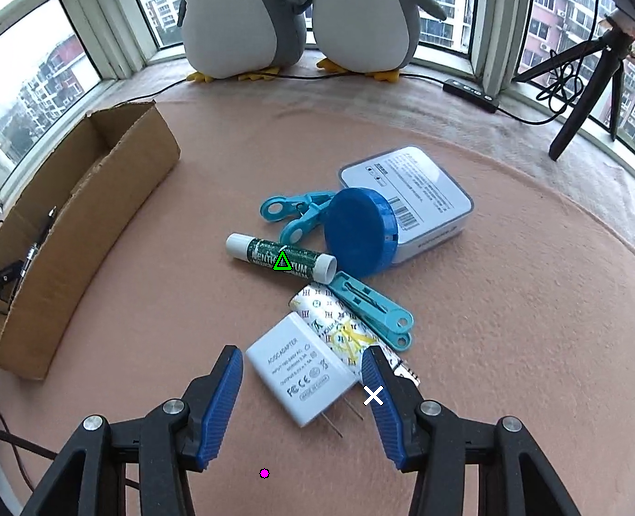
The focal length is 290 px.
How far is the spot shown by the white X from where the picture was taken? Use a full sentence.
The range from the camera to the spot shown by the white X is 94 millimeters.
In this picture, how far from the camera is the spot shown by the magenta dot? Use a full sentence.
From the lens, the spot shown by the magenta dot is about 118 millimeters away.
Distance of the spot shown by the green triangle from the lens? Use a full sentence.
The range from the camera to the spot shown by the green triangle is 159 millimeters.
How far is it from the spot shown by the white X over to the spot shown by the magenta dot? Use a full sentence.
distance from the spot shown by the white X to the spot shown by the magenta dot is roughly 83 millimeters
